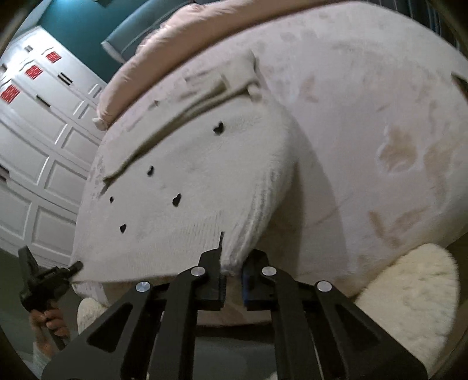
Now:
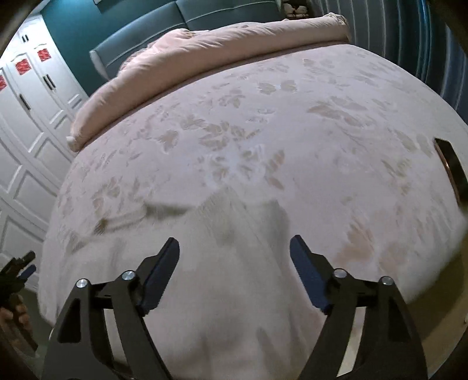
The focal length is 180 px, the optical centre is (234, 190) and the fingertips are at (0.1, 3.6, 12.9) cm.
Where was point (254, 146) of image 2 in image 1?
[285, 77]
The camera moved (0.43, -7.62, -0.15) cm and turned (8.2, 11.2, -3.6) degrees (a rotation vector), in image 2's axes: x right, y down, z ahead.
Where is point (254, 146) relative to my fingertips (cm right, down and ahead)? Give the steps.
Same point in image 1: (285, 77)
Lens distortion: too large to triangulate
Estimated depth: about 29.5 cm
Right of the camera: about 3.4 cm
Down from the camera: about -7.4 cm
From the fingertips = (right, down, depth) - fingertips = (3.4, -7.4, 29.5) - (0.1, 3.6, 12.9) = (3.3, -11.0, 16.6) cm
Between the fingers? no
